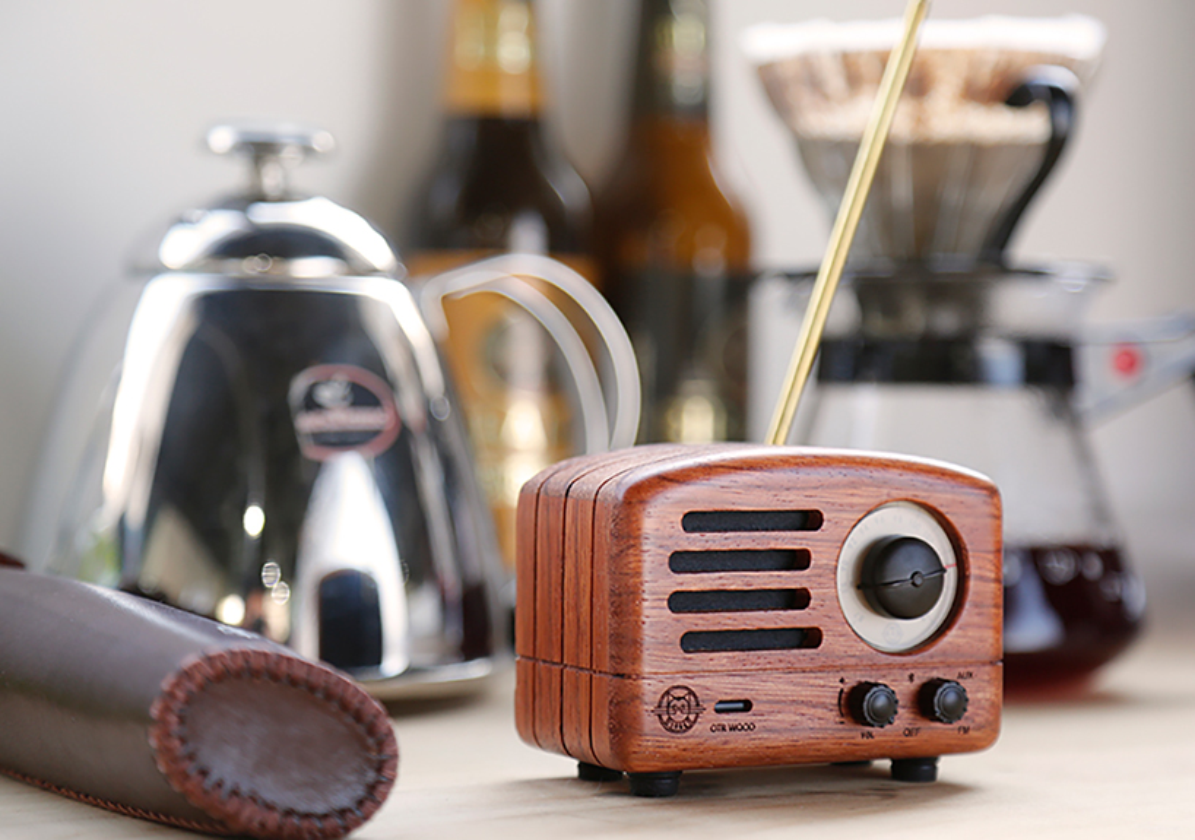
[INFO] the tuning dial at (903, 577) span across: 2.1 cm
[INFO] width of the pour over dripper at (937, 124) in scene: 9.9 cm
[INFO] breadth of the chrome kettle at (278, 443): 16.3 cm
[INFO] nearest to cam (the tuning dial at (903, 577)|the chrome kettle at (278, 443)): the tuning dial
[INFO] foreground pick, the wooden radio at (757, 611) vs the pour over dripper at (937, 124): the wooden radio
[INFO] the wooden radio at (757, 611) major axis length: 12.6 cm
